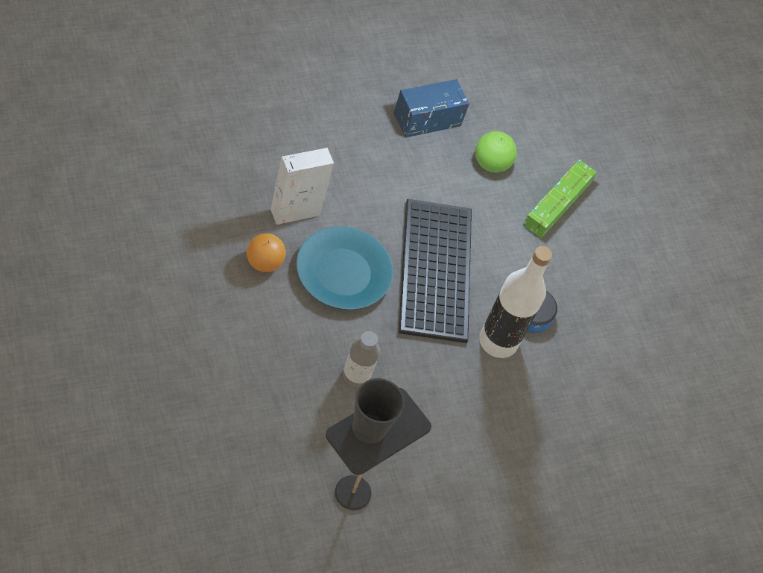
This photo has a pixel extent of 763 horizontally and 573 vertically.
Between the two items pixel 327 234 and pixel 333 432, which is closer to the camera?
pixel 333 432

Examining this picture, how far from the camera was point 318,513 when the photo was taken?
2388 mm

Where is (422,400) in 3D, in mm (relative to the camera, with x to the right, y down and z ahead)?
(75, 205, 2540)

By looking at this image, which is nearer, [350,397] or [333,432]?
[333,432]

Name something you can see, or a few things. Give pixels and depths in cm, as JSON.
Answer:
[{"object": "bottle", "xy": [515, 307], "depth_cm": 246.9}]

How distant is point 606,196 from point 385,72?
1.719 feet

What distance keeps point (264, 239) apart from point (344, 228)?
17.7 centimetres

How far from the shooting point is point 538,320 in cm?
263.4

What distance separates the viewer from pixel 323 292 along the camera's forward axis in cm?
261.0

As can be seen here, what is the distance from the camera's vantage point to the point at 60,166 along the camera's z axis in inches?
104.76

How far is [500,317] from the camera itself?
2.520 meters

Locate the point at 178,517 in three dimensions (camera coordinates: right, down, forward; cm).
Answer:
(-33.8, 38.4, 233.9)

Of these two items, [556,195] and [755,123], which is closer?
[556,195]

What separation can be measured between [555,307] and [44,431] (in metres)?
0.964

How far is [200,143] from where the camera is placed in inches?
108.19

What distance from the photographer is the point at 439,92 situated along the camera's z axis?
283.0 cm

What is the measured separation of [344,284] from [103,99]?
0.612 metres

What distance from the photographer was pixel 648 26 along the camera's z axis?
314.3 cm
